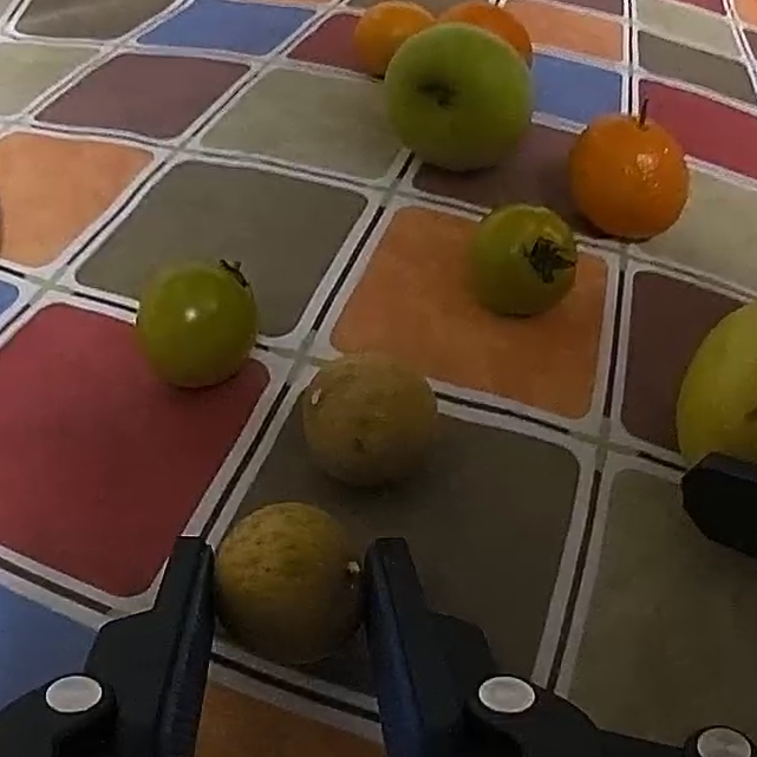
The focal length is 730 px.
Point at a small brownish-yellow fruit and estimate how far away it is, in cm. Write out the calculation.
Pixel: (292, 578)
Endpoints: (217, 583), (356, 583)
Span in pixels = 356 - 217 = 139 px
True span ~ 2.2 cm
Distance from the camera = focal length * true span / span in pixels = 730 * 2.2 / 139 = 11.6 cm
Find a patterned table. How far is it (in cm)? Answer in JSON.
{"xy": [62, 448], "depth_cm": 16.1}
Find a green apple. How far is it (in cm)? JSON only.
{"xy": [457, 99], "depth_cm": 20.7}
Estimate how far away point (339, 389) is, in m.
0.145
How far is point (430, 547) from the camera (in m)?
0.144
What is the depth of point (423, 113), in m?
0.215
